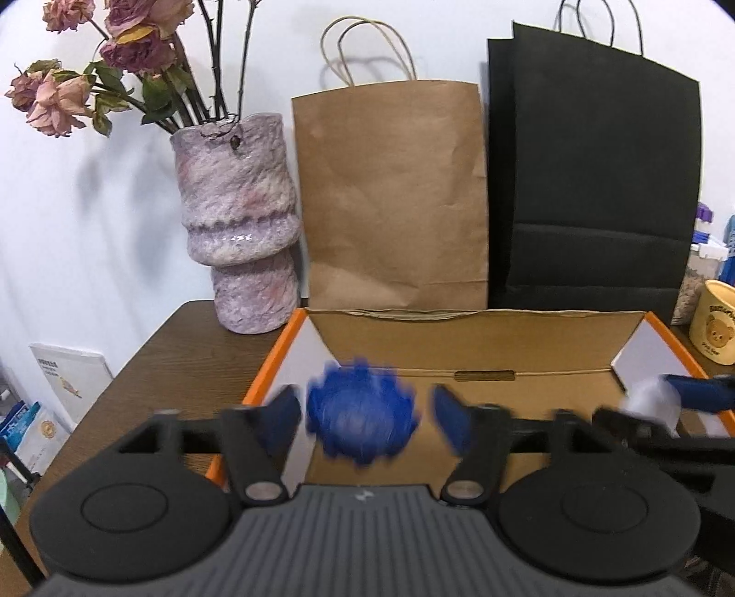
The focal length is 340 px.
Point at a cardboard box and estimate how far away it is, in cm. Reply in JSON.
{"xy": [534, 363], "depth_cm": 29.2}
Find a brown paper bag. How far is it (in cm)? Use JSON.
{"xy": [391, 158], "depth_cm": 32.9}
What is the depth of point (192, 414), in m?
0.277
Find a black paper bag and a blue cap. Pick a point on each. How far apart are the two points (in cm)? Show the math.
Black paper bag: at (596, 137), depth ≈ 24.5 cm
Blue cap: at (361, 417), depth ≈ 13.5 cm
Gap in the image plane ≈ 30.5 cm
Depth gap = 24.5 - 13.5 = 11.0 cm
Distance = sqrt(gap in the image plane^2 + depth gap^2) = sqrt(30.5^2 + 11.0^2) = 32.4 cm
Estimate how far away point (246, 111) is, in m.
0.368
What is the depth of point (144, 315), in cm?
54.8
